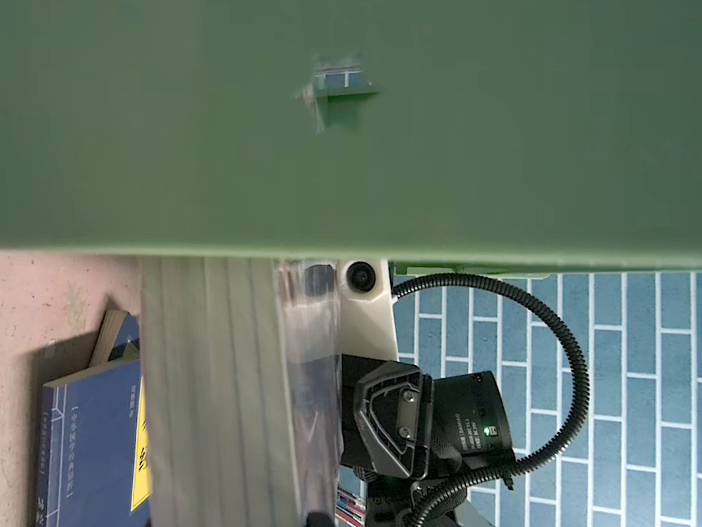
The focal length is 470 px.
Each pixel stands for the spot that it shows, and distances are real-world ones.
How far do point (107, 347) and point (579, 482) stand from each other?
759 mm

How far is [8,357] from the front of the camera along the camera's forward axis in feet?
0.697

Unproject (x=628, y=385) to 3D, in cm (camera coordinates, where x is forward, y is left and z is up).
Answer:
(81.4, -38.7, -16.6)

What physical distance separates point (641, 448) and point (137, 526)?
747mm

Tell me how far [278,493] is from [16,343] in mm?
217

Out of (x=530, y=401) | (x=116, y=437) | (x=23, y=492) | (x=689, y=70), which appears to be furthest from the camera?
(x=530, y=401)

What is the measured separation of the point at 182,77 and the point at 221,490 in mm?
61

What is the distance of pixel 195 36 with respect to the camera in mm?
62

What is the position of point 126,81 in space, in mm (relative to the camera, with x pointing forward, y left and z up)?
(62, 32, 24)

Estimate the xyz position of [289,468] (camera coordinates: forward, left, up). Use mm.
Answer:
(78, 11, -31)

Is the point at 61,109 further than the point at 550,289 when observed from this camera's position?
No

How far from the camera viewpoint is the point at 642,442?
2.658 ft

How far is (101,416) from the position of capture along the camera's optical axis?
0.263 metres

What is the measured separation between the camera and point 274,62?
6.1cm

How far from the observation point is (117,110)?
62mm

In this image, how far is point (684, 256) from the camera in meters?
0.060

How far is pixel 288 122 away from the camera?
6.1 cm

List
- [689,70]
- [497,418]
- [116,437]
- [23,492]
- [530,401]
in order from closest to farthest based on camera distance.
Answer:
[689,70]
[23,492]
[116,437]
[497,418]
[530,401]

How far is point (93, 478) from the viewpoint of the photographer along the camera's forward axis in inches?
10.28

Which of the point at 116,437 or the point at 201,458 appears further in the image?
the point at 116,437

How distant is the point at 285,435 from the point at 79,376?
224 millimetres
